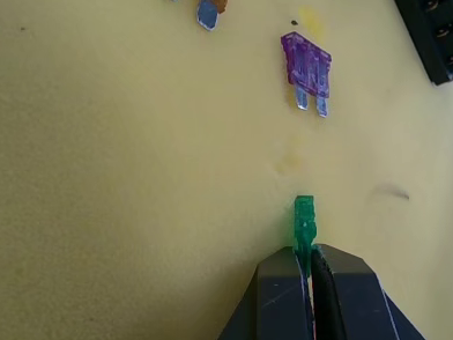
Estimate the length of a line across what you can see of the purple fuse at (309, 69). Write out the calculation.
Real size ≈ 2.1 cm
Opposite edges: (303, 36), (318, 113)
Size in pixels = √((318 − 303)² + (113 − 36)²) = 78 px
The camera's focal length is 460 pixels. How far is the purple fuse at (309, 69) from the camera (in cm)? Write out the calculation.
Distance = focal length × real size ÷ size in pixels = 460 × 2.1 ÷ 78 = 12.4 cm
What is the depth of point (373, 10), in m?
0.185
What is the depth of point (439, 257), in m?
0.176
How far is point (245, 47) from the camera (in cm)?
10.8
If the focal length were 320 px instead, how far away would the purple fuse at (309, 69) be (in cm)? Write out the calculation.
Distance = focal length × real size ÷ size in pixels = 320 × 2.1 ÷ 78 = 8.6 cm
